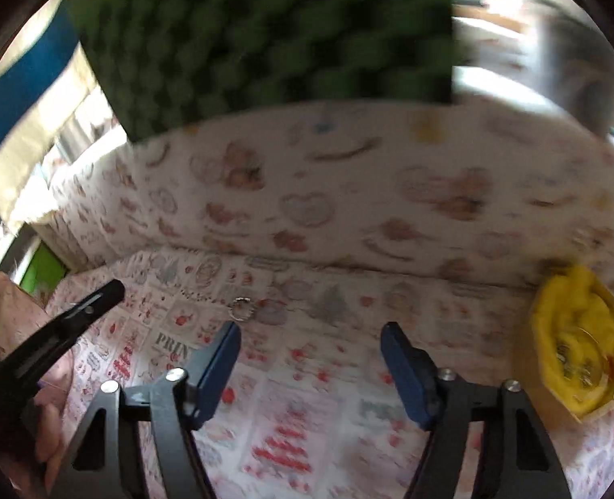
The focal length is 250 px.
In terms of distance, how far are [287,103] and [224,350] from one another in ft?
0.323

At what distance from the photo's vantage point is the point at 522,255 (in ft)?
0.409

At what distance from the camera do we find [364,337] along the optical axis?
6.22 inches

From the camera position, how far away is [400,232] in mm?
150

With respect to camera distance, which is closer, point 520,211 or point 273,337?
point 520,211

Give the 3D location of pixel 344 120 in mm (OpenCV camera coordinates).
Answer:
(17, -60, 103)

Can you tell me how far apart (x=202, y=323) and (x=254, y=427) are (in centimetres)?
9.4

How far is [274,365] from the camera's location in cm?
15.6

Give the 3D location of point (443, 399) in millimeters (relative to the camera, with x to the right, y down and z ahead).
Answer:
(44, 48, 61)

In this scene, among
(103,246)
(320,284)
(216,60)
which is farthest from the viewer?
(103,246)

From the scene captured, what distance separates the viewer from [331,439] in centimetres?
11.8

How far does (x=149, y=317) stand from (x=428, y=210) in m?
0.247

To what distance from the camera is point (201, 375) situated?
0.232 feet

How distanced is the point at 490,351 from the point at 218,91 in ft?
0.721

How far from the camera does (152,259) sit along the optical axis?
0.254m

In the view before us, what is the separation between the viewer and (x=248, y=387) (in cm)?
14.7

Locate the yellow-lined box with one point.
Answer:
[574, 351]

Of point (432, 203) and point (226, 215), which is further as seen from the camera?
point (226, 215)
